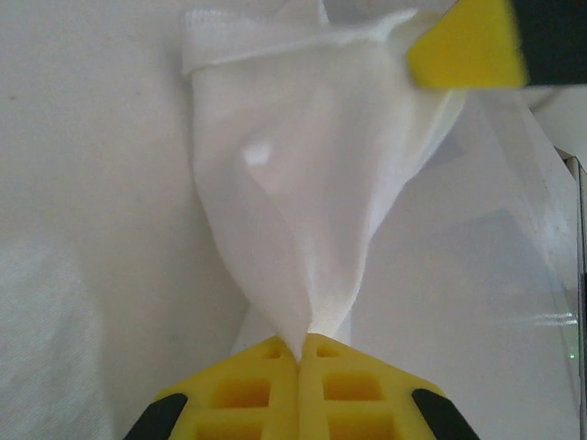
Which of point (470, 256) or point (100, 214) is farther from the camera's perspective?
point (470, 256)

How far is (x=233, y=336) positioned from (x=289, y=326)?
39mm

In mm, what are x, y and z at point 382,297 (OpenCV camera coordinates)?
(42, 38, 173)

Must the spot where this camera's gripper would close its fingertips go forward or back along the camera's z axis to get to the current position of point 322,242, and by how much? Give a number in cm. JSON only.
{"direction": "forward", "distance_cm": 3.0}

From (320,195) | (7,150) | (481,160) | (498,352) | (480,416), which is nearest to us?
(7,150)

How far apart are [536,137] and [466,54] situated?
37.1 cm

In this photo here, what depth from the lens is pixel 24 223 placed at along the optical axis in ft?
0.32

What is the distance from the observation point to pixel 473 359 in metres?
0.20

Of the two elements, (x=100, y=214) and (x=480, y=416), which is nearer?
(x=100, y=214)

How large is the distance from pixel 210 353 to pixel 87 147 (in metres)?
0.08

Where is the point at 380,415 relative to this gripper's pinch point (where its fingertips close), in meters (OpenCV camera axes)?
(0.013, -0.003, -0.035)

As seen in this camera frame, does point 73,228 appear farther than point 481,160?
No

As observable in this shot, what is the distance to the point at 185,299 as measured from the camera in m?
0.12

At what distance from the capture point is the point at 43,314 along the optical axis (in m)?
0.09

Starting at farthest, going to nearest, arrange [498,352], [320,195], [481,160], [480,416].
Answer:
[481,160] > [498,352] > [480,416] > [320,195]

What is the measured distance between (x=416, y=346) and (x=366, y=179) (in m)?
0.09

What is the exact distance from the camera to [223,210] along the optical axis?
11.9 centimetres

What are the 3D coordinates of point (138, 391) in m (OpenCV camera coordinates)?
(-0.043, 0.048, 0.100)

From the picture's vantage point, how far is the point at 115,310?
0.10 metres

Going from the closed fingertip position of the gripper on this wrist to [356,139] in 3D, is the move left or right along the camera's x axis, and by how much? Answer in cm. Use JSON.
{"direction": "right", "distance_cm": 2.3}

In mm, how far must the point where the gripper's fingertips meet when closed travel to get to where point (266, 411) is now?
35

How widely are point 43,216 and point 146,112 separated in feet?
0.17

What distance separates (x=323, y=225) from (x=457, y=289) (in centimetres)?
13.1

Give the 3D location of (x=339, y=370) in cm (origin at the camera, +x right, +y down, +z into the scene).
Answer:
(0.9, 3.0, 7.2)

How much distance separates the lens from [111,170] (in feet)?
0.38

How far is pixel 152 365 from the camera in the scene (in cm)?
10.4

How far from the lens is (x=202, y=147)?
5.22 inches
